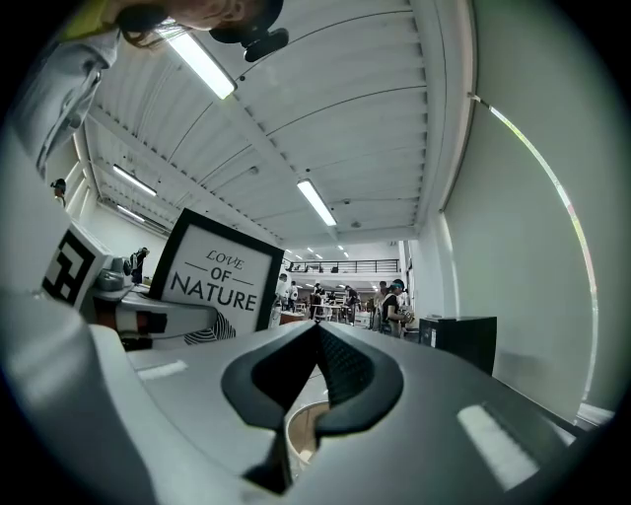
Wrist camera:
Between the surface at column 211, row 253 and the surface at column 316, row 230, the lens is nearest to the surface at column 211, row 253.
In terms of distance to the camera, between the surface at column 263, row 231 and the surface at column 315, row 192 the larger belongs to the surface at column 263, row 231.
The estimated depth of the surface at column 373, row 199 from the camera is 2.49 m.
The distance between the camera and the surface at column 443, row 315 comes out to 1.53 m.
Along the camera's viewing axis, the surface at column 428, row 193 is 1.91 m out.
